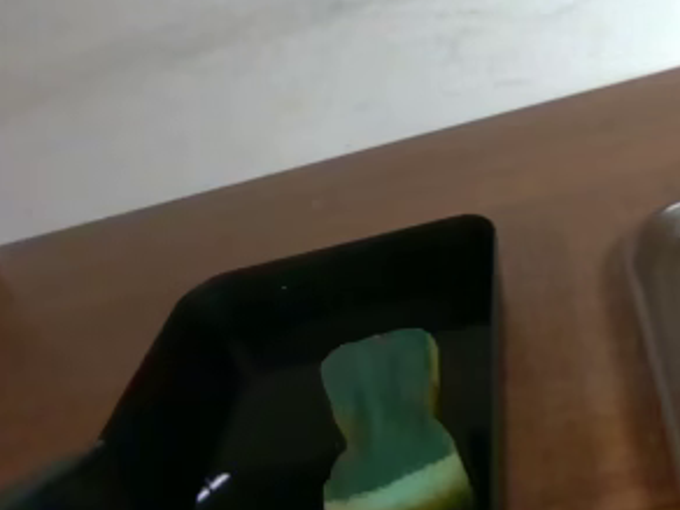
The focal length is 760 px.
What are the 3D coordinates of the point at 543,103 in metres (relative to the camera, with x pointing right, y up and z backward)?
(0.163, 0.122, -0.588)

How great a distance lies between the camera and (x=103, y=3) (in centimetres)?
62.1

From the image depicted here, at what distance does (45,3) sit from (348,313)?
382 mm

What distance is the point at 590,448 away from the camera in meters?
0.299

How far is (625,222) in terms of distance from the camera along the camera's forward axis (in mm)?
412

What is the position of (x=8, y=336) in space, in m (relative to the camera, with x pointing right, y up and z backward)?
(-0.232, -0.057, -0.606)

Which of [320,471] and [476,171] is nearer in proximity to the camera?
[320,471]

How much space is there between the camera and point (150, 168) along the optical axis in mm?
699

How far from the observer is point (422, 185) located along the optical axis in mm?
549

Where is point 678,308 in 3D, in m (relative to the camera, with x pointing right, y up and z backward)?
(0.159, -0.026, -0.337)

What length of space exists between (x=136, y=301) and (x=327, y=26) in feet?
0.807

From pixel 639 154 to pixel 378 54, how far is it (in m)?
0.229

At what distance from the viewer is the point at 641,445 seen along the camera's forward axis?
288 mm

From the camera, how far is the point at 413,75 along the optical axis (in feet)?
1.966

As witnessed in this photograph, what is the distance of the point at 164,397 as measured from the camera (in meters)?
0.394

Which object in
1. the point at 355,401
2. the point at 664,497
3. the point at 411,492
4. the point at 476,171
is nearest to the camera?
the point at 664,497

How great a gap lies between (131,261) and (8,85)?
0.613ft

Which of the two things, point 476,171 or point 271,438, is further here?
point 476,171

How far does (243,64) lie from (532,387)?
15.39 inches

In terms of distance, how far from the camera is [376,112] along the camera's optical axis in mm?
624

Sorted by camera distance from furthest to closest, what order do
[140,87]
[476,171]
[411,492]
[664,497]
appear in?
[140,87], [476,171], [411,492], [664,497]

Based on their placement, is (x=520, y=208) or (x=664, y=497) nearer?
(x=664, y=497)

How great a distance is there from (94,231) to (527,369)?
18.93 inches
